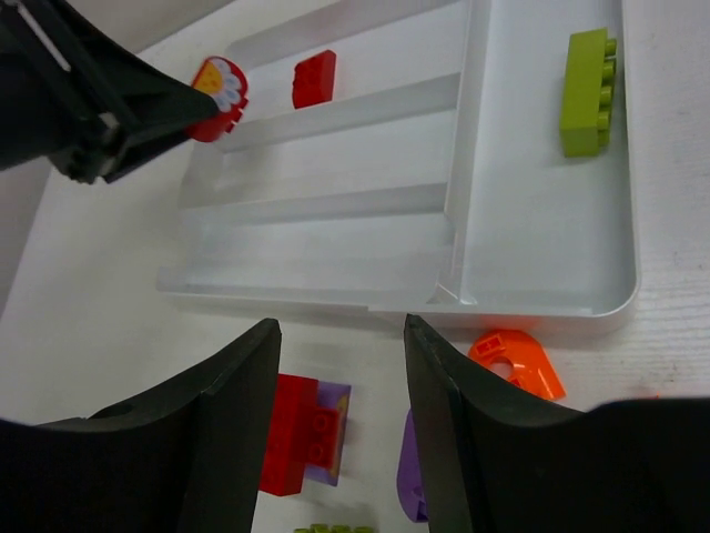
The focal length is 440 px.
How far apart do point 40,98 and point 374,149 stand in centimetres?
21.5

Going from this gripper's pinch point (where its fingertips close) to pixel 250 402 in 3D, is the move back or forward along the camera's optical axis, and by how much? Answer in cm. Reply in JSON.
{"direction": "back", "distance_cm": 4.3}

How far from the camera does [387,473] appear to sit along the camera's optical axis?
0.263 m

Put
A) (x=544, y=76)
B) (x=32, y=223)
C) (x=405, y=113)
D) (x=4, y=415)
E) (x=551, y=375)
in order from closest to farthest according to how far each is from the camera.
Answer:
(x=551, y=375) → (x=544, y=76) → (x=405, y=113) → (x=4, y=415) → (x=32, y=223)

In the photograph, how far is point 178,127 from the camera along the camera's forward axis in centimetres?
29.5

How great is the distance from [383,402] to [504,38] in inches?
10.57

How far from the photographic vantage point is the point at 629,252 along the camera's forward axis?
231 millimetres

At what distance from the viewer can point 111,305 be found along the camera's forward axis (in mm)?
467

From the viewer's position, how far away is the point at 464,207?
278 millimetres

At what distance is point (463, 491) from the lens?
0.067 m

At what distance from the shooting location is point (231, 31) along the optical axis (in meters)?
0.518

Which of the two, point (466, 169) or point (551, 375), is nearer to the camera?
point (551, 375)

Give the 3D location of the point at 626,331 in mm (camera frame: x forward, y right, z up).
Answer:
(224, 139, -32)

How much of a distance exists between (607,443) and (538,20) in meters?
0.345

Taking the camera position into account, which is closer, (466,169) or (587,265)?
(587,265)

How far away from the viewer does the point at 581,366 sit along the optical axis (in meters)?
0.229

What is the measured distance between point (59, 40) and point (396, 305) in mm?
241

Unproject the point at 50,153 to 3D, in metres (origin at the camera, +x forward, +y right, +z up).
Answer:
(0.265, -0.187, 0.071)

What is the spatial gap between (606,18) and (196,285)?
37.4 cm

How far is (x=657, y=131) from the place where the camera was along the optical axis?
24.5 centimetres

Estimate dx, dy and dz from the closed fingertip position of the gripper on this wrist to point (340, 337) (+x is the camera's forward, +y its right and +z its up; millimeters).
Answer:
(161, -7, -28)

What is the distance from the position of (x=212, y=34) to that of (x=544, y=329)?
52.4 centimetres

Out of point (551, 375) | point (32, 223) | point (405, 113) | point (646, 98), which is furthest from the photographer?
point (32, 223)

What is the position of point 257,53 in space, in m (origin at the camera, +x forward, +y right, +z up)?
(0.445, -0.101, 0.220)

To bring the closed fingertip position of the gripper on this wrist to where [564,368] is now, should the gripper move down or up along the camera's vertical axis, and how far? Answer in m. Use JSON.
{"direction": "down", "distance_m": 0.033}

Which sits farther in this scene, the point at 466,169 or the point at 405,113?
the point at 405,113

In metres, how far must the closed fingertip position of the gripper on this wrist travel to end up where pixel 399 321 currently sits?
0.129
